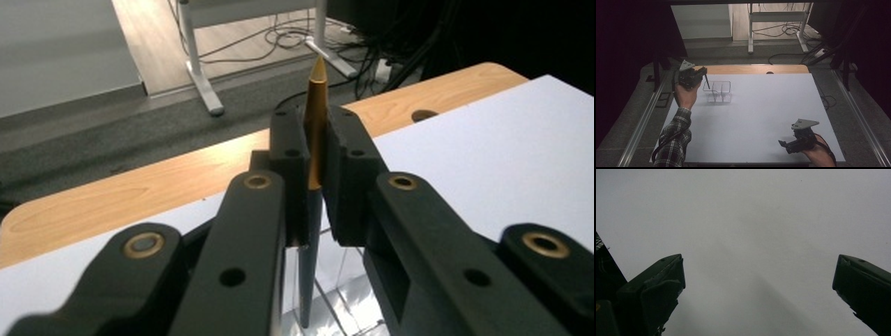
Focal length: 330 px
In this image, the depth of the surface at (356, 227) is roughly 93 millimetres.
From the lens, the surface at (430, 85) is about 568 millimetres away.
The surface at (286, 140) sits 94 millimetres from the camera.
The surface at (327, 128) has a depth from the camera of 107 millimetres.
Checking the surface at (10, 279) against the surface at (370, 10), the one with less depth is the surface at (10, 279).
